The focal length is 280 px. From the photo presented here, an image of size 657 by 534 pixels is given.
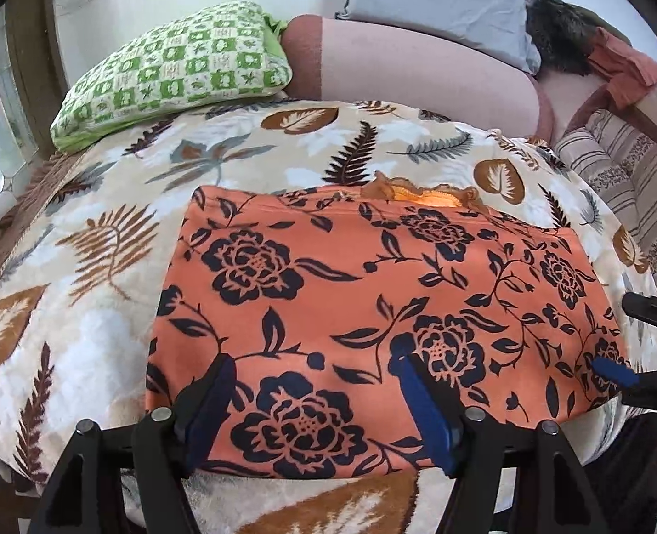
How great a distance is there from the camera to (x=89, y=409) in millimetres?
137

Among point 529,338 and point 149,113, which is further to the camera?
point 149,113

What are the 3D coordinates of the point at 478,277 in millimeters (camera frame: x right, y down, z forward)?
(133, 8, 224)

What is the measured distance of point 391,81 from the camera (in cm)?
54.5

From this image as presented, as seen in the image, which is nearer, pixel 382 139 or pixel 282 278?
pixel 282 278

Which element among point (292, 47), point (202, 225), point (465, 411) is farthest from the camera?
point (292, 47)

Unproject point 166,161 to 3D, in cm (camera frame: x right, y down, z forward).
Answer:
(-23.7, -16.0, 34.8)

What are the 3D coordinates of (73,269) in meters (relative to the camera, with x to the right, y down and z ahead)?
(-0.277, -0.003, 0.214)

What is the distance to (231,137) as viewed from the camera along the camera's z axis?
1.309 ft

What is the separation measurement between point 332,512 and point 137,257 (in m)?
0.27

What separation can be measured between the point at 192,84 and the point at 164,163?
188 millimetres

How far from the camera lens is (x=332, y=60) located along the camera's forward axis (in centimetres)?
51.6

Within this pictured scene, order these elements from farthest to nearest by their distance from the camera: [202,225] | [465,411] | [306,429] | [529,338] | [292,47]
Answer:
1. [292,47]
2. [202,225]
3. [529,338]
4. [306,429]
5. [465,411]

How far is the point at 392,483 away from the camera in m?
0.14

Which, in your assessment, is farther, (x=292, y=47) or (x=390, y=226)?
(x=292, y=47)

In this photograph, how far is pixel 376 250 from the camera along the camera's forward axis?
9.08 inches

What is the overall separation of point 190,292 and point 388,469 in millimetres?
177

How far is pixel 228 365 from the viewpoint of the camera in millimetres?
100

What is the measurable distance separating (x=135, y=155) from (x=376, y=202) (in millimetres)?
402

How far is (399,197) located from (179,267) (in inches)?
9.62

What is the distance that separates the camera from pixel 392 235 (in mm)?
242

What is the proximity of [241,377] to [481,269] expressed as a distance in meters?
0.22

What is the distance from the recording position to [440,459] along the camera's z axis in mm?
64
